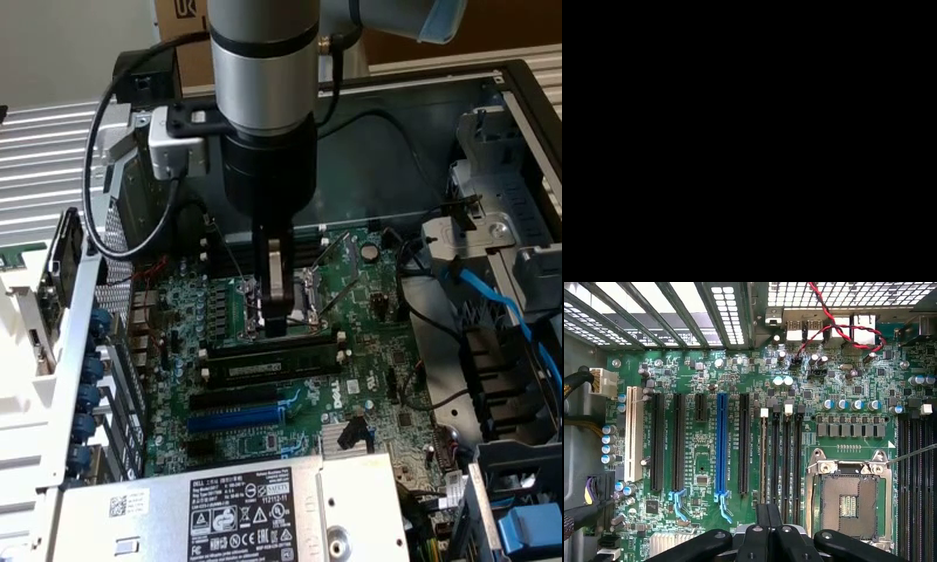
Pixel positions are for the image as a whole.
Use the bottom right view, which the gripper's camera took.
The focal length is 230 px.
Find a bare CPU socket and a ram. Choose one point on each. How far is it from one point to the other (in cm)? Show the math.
Bare CPU socket: pixel (849, 498), depth: about 20.9 cm
Ram: pixel (764, 457), depth: about 20.9 cm
Gap across the image: about 8.7 cm
Depth gap = 20.9 - 20.9 = 0.0 cm
Distance = sqrt(gap across the image^2 + depth gap^2) = sqrt(8.7^2 + 0.0^2) = 8.7 cm
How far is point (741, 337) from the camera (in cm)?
19.0
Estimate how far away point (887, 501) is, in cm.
20.6
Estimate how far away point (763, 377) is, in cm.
21.6
